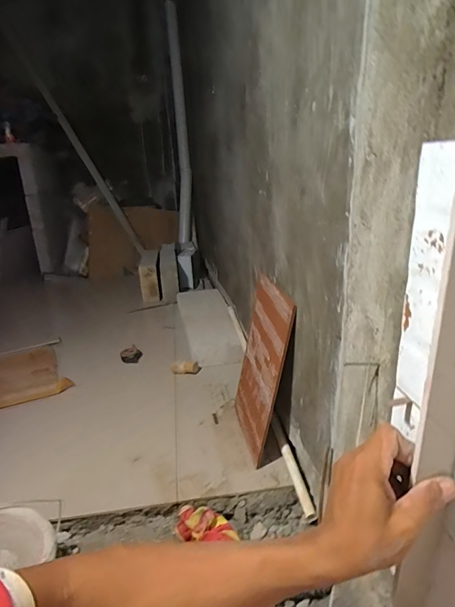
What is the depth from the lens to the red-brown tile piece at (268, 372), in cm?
92.7
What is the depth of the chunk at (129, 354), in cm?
140.7
